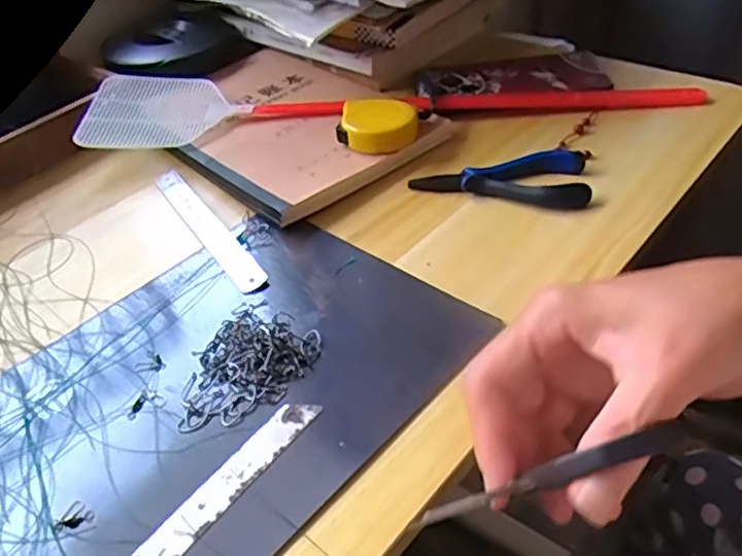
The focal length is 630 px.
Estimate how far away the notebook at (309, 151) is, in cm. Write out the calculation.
Edges: (218, 74), (422, 155)
True span across the line of sight ≈ 18.8 cm
Span in the image = √((422 - 218)² + (155 - 74)²) = 219 px
Depth = focal length × true span / span in the image = 630 × 18.8 / 219 = 54.1 cm
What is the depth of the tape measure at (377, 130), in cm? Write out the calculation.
Edges: (336, 126), (418, 126)
True span across the line of sight ≈ 6.3 cm
Span in the image = 418 - 336 = 82 px
Depth = focal length × true span / span in the image = 630 × 6.3 / 82 = 48.4 cm
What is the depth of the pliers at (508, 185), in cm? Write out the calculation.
Edges: (408, 185), (590, 186)
True span across the line of sight ≈ 12.9 cm
Span in the image = √((590 - 408)² + (186 - 185)²) = 182 px
Depth = focal length × true span / span in the image = 630 × 12.9 / 182 = 44.7 cm
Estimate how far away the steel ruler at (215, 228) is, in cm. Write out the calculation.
Edges: (165, 173), (259, 289)
True span across the line of sight ≈ 10.7 cm
Span in the image = √((259 - 165)² + (289 - 173)²) = 149 px
Depth = focal length × true span / span in the image = 630 × 10.7 / 149 = 45.2 cm
